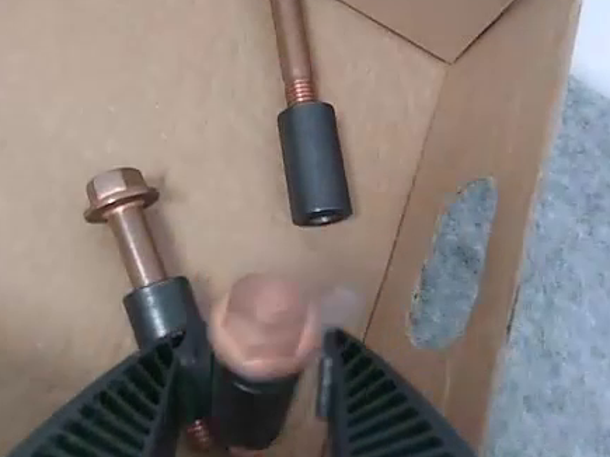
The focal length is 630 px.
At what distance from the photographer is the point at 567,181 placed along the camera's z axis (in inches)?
9.48

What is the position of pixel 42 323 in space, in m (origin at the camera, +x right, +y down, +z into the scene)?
(-0.068, 0.025, 0.161)

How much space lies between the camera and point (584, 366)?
0.218 m

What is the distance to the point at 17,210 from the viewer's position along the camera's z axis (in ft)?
0.545

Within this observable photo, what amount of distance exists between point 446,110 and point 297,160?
2.33 inches

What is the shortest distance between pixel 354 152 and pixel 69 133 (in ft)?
0.292

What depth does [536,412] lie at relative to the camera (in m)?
0.206

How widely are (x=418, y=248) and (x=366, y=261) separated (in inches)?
0.75

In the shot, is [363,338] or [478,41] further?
[478,41]

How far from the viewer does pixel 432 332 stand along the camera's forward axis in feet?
0.662

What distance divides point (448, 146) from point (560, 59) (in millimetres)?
44

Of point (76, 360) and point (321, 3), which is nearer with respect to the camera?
point (76, 360)

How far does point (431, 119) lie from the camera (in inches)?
8.74

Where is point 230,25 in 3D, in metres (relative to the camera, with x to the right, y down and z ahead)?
(-0.024, -0.066, 0.206)

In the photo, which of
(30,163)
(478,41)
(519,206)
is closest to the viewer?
(519,206)

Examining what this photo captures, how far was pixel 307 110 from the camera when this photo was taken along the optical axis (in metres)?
0.189

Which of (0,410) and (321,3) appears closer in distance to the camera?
(0,410)

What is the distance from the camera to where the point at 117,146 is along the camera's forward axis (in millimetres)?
181

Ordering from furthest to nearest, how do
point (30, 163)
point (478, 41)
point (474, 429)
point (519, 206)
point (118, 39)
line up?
point (478, 41), point (118, 39), point (30, 163), point (519, 206), point (474, 429)

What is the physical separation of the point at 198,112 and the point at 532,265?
125 mm

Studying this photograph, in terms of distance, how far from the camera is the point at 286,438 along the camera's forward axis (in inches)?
6.86

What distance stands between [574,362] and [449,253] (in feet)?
0.183

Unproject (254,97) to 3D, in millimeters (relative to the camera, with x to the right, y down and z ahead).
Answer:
(-16, -42, 201)
